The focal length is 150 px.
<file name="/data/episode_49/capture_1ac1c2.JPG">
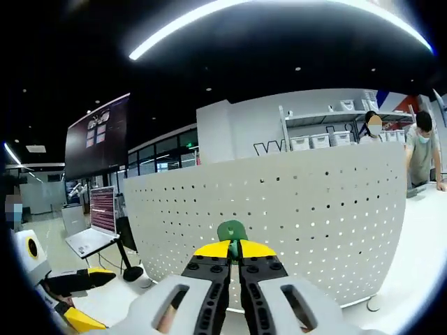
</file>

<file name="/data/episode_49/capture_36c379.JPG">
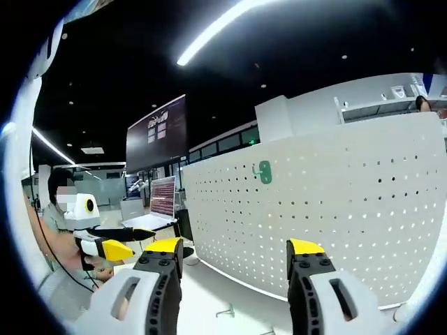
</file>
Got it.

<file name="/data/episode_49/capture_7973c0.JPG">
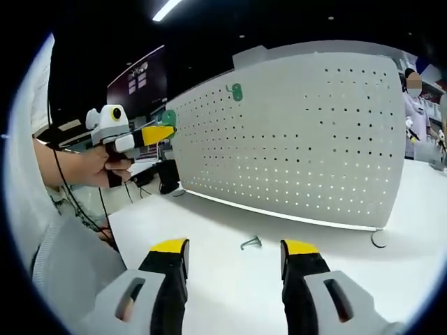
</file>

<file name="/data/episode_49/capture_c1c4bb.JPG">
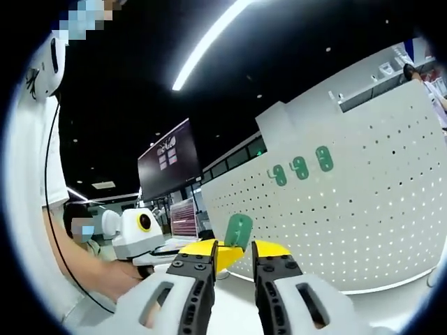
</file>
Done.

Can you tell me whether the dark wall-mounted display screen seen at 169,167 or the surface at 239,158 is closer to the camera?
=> The dark wall-mounted display screen seen at 169,167, I think.
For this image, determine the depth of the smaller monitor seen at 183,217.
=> Maybe 850 mm.
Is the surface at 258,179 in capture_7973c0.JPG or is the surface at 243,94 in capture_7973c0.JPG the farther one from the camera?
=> The surface at 258,179 in capture_7973c0.JPG.
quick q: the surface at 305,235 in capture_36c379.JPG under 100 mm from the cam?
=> No
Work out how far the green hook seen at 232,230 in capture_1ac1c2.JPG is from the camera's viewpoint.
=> Maybe 124 mm.
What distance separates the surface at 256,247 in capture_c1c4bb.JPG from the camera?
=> I'd say 99 mm.
